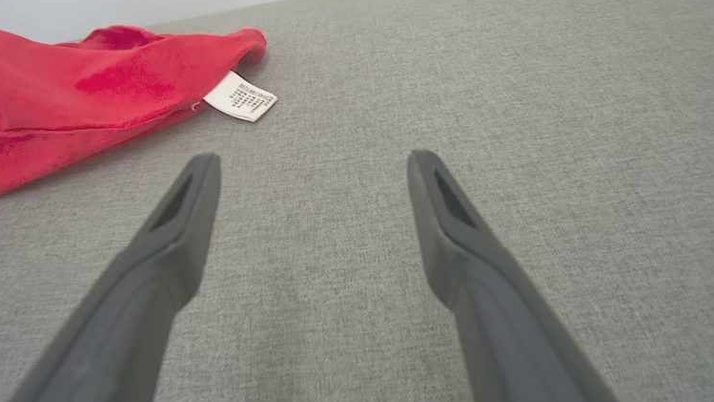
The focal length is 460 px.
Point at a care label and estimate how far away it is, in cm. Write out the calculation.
Pixel: (240, 99)
Endpoints: (216, 86), (264, 113)
Size in the image = sqrt((264 - 216)^2 + (113 - 86)^2) = 55 px
True size ≈ 3.2 cm
Depth = focal length * true size / size in the image = 460 * 3.2 / 55 = 26.8 cm
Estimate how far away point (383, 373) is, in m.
0.146
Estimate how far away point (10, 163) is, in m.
0.231
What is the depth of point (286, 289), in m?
0.171
